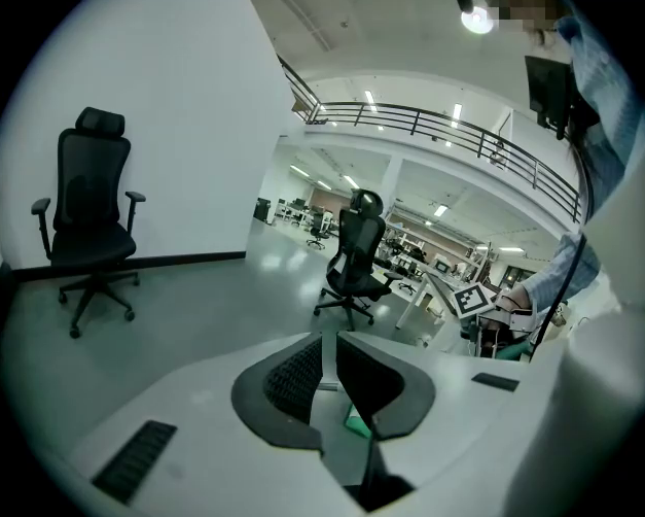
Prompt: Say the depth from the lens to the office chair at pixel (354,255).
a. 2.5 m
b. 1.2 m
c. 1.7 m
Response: b.

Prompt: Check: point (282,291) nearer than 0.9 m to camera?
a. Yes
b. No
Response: b.

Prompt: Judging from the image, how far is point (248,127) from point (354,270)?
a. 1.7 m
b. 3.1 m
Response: a.

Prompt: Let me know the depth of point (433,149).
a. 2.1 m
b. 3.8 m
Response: a.

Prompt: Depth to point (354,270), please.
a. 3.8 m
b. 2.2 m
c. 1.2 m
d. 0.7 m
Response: c.

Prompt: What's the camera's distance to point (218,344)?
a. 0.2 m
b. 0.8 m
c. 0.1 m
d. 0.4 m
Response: b.

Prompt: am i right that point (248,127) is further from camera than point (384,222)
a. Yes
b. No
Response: a.

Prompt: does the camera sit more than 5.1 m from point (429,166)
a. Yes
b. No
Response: b.

